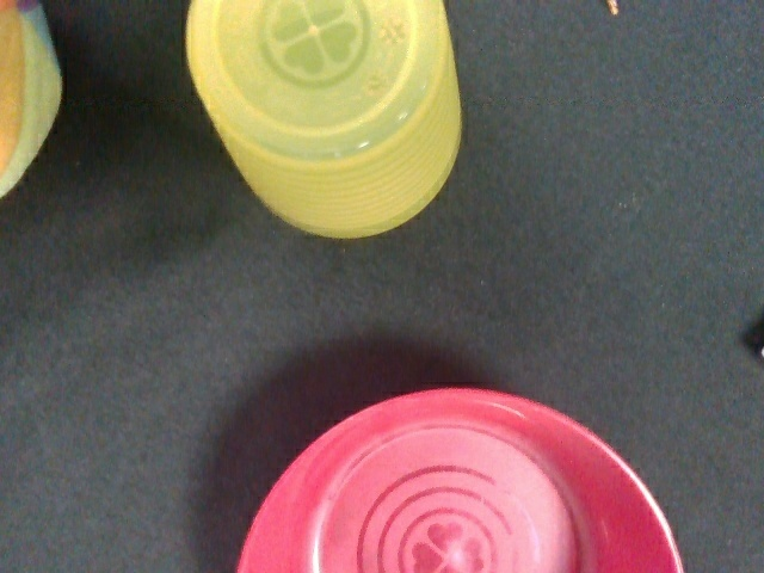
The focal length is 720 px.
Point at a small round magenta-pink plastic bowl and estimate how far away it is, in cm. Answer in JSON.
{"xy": [458, 488], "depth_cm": 22.9}
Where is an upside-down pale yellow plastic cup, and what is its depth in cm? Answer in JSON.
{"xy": [328, 109], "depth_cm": 15.3}
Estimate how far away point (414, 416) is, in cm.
22.2
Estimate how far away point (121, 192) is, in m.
0.236
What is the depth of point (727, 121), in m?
0.234
